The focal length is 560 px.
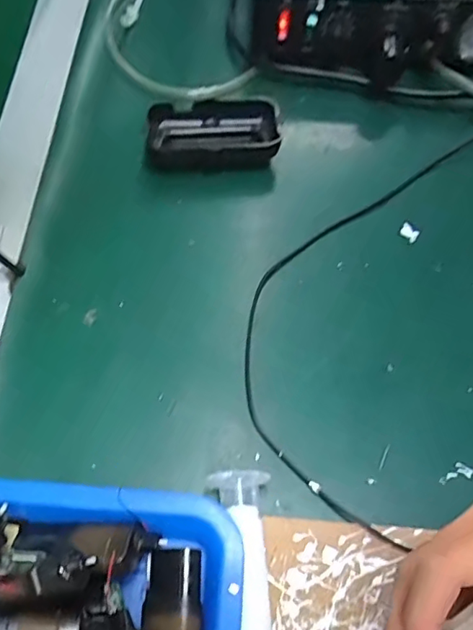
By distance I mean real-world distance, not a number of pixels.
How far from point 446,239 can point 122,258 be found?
10.33 inches

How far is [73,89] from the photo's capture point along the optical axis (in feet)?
1.83

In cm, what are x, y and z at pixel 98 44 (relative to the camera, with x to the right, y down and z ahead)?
(-13.1, -24.0, 59.1)

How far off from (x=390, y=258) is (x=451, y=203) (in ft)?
0.23

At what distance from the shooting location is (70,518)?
12.85 inches

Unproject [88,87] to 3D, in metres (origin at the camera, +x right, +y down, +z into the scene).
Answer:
(-0.136, -0.195, 0.565)

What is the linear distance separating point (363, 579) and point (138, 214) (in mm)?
335

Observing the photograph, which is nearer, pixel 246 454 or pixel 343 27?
pixel 246 454

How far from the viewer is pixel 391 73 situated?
1.855 ft

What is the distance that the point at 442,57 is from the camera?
0.58 meters

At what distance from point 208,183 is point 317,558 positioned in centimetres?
33.0

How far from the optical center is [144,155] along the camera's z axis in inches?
20.09

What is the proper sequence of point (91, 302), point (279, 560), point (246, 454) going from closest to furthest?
point (279, 560)
point (246, 454)
point (91, 302)

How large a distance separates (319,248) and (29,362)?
245 millimetres

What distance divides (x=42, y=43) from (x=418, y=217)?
1.244 ft

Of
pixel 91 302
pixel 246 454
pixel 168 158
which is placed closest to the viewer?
pixel 246 454

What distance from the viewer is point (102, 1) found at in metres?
0.63

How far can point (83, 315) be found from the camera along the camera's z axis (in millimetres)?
445

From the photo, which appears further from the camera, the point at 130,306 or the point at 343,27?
the point at 343,27

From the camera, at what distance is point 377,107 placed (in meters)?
0.58

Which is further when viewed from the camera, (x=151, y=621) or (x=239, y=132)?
(x=239, y=132)

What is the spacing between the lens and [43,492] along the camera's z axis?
1.074ft

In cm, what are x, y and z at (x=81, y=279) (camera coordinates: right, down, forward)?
(-12.4, -2.4, 45.8)
